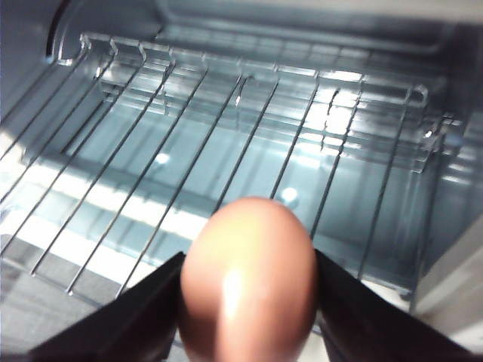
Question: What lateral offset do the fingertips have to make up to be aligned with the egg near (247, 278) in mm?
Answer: left: 1 mm

